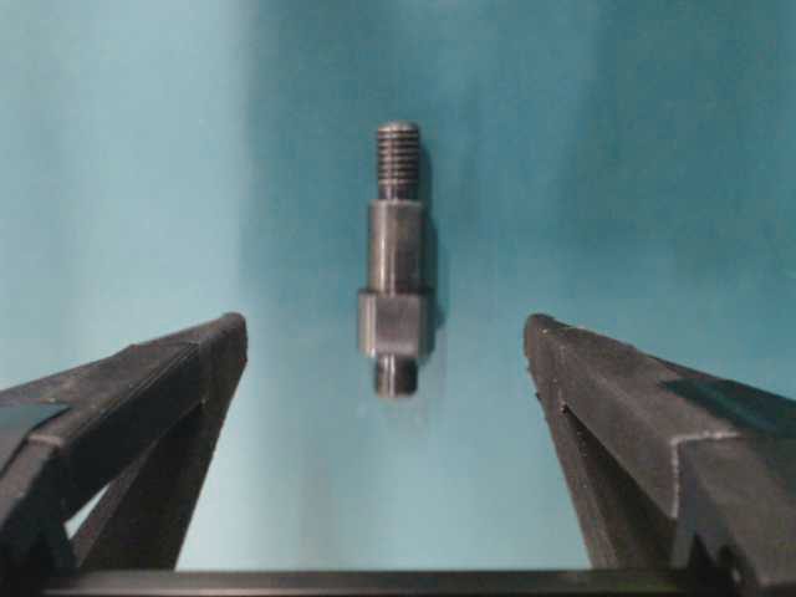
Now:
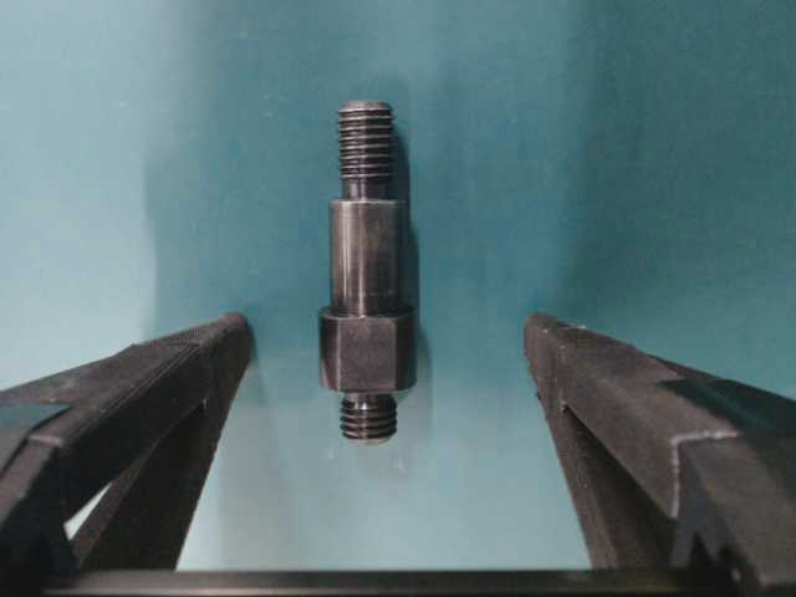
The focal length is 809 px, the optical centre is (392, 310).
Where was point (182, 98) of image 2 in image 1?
[252, 116]
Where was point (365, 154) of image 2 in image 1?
[397, 165]
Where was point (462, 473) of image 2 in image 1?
[470, 426]
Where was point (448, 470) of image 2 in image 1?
[459, 424]
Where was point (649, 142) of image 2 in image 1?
[629, 159]
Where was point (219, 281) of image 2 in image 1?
[277, 264]
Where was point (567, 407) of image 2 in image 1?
on the gripper
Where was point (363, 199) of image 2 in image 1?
[396, 200]
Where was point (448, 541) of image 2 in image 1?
[457, 483]
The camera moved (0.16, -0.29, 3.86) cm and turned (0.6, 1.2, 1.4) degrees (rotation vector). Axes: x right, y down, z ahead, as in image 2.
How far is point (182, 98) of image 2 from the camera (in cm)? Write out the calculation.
Match in image 1: (252, 116)
Lens distortion: small
Without the rotation = (252, 116) rotated by (-0.6, -1.2, -1.4) degrees = (230, 128)
Shift in x = 230 − 182 = 48 px
Pixels from centre = 230 − 392 = -162 px
Depth = (focal length × move right − pixels from centre × move ahead) ÷ shift = (809 × 0.16 − (-162) × 3.86) ÷ 48 = (129.44 − (-625.32)) ÷ 48 = 754.76 ÷ 48 = 15.7 cm
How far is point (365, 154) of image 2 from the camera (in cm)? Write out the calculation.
Match in image 1: (397, 165)
Lens distortion: small
Without the rotation = (397, 165) rotated by (-0.6, -1.2, -1.4) degrees = (377, 174)
Shift in y = 174 − 154 = 20 px
Pixels from centre = 174 − 310 = -136 px
Depth = (focal length × move down − pixels from centre × move ahead) ÷ shift = (809 × (-0.29) − (-136) × 3.86) ÷ 20 = (-234.61 − (-524.96)) ÷ 20 = 290.35 ÷ 20 = 14.5 cm
